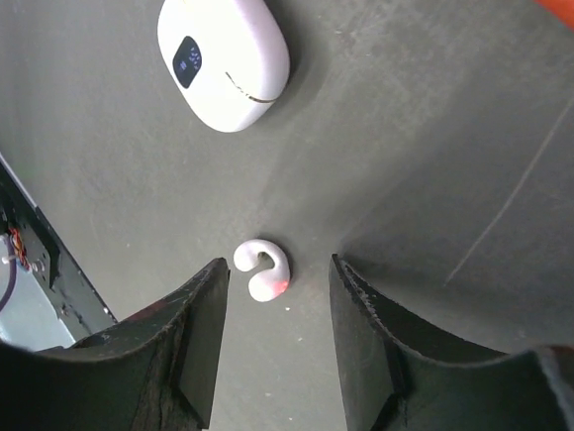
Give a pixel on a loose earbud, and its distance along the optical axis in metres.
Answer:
(262, 275), 0.166 metres

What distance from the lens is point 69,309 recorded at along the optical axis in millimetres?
394

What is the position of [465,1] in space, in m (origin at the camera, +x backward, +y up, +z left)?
(-0.095, 0.053, -0.044)

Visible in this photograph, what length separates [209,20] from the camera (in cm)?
12.1

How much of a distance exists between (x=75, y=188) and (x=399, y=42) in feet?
0.884

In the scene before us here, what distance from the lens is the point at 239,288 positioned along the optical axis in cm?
20.0

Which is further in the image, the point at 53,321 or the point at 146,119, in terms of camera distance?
the point at 53,321

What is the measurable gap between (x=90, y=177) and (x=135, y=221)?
5.5cm

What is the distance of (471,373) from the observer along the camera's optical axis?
1.70 inches

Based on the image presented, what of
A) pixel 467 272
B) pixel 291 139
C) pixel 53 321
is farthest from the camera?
pixel 53 321

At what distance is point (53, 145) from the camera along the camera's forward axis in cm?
29.4

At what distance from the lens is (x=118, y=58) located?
0.658ft

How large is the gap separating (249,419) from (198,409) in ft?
0.541

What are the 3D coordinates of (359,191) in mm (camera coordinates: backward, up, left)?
(-134, 8, -25)

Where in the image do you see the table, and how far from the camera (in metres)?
(418,121), 0.113 metres

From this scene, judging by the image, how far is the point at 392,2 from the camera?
0.348 feet

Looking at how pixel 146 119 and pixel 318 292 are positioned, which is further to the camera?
pixel 146 119

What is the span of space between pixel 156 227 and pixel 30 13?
16.3cm

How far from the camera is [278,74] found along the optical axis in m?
0.124
